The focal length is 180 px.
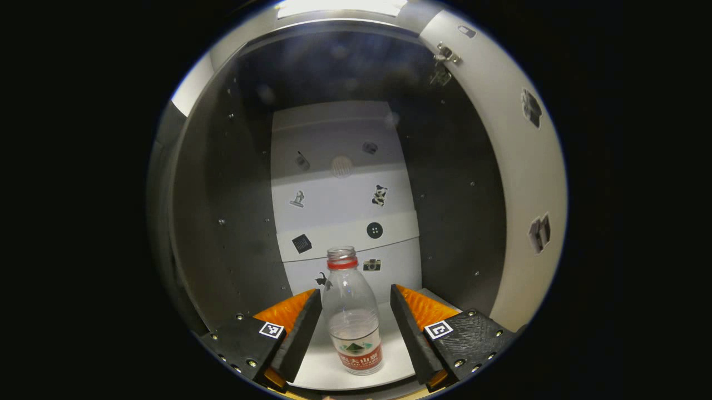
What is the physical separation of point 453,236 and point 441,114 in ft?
0.809

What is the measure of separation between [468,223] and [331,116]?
0.425m

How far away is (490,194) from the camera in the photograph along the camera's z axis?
18.4 centimetres

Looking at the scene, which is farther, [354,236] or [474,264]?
[354,236]

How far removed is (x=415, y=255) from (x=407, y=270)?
5.0 cm

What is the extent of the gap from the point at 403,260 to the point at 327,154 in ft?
1.143

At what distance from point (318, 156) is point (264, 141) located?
5.43 inches

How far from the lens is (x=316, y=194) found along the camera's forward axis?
0.401m

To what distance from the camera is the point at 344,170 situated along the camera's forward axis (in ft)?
1.359

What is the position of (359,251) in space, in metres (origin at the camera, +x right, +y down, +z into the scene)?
(0.014, 0.127, 0.393)

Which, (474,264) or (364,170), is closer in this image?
(474,264)

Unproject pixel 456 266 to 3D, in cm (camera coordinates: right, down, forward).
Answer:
(18.8, 13.3, 26.4)

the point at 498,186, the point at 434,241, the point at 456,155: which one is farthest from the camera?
the point at 434,241

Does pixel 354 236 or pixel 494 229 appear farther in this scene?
pixel 354 236

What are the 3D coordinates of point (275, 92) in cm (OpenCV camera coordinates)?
(-18.3, -29.2, 30.6)

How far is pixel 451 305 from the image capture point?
0.861 feet

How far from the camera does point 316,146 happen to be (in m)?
0.409

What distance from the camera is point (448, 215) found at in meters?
0.286

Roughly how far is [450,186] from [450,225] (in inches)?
3.13

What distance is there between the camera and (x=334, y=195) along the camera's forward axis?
40.7cm

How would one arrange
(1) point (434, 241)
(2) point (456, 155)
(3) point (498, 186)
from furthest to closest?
(1) point (434, 241) → (2) point (456, 155) → (3) point (498, 186)

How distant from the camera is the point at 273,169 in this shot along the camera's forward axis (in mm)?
385

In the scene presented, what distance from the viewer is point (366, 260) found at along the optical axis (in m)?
0.397
